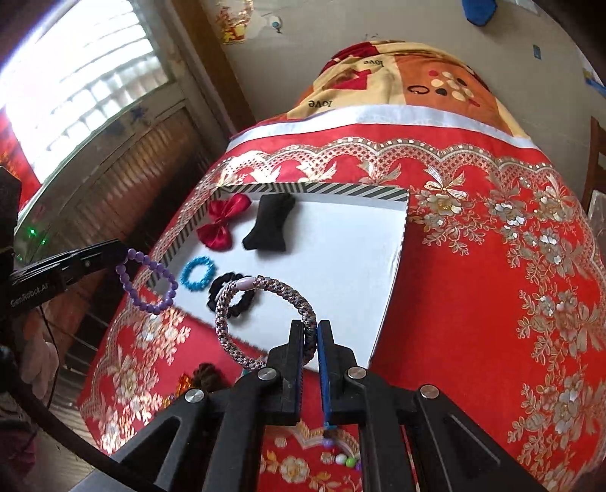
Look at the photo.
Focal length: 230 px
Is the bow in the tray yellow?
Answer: No, it's red.
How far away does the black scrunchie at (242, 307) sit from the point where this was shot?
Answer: Roughly 26 cm.
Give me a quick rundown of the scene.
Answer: A gripper is holding a braided ring over a shallow white tray on a red cloth with floral embroidery. Small hair accessories and a beaded band are in the tray, and a second gripper at the left has a purple beaded bracelet. There's a bright window at the upper left and a patterned fabric at the far end.
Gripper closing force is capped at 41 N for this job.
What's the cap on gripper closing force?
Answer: The closing force is capped at 41 N.
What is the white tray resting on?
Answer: It's resting on the red cloth with the floral pattern.
